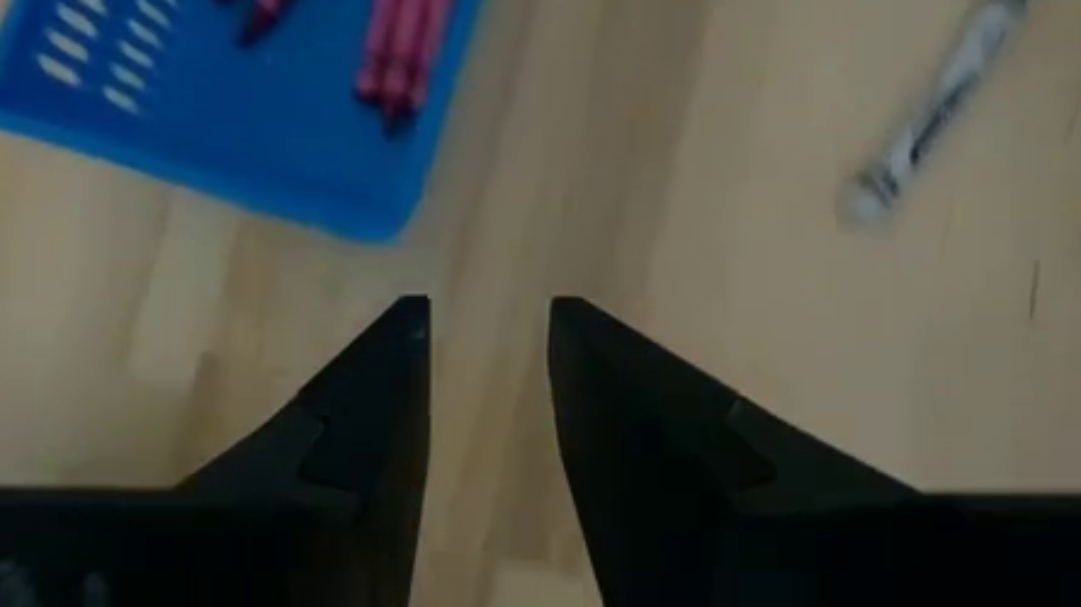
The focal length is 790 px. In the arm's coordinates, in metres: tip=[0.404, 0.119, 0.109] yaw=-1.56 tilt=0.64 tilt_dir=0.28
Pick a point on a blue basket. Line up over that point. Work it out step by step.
Blue basket: at (122, 78)
Spot straight below the gripper: (549, 372)
Gap right in the picture ~ -0.119 m
Gap up in the picture ~ 0.083 m
Picture right, in the arm's axes = (cos(yaw), sin(yaw)) = (cos(-1.56), sin(-1.56)) = (0.011, -1.000)
Picture up, in the arm's axes = (-sin(yaw), cos(yaw)) = (1.000, 0.011)
Move = gap right * picture right + gap up * picture up = -0.119 * (0.011, -1.000) + 0.083 * (1.000, 0.011) = (0.082, 0.120) m
Goal = tip + move = (0.404, 0.119) + (0.082, 0.120) = (0.486, 0.239) m
Length of the move = sqrt(0.082**2 + 0.120**2) = 0.145 m
Lined up already (within 0.02 m)? 0.145 >= 0.02, so no
